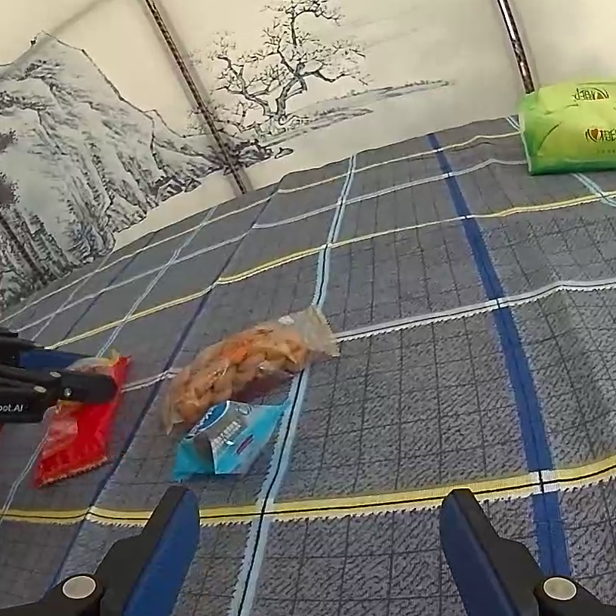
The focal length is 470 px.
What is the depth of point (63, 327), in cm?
49.7
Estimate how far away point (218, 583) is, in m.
0.159
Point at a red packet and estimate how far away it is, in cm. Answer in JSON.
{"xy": [78, 429], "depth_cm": 26.2}
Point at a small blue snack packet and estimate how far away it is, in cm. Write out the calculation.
Pixel: (224, 442)
Edges: (180, 443), (273, 433)
Span in pixels = √((273 − 180)² + (443 − 433)²) = 94 px
Real span ≈ 4.1 cm
Distance = focal length × real span ÷ span in pixels = 470 × 4.1 ÷ 94 = 20.5 cm
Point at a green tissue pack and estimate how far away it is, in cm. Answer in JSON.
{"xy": [589, 125], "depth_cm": 27.1}
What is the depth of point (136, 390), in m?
0.295
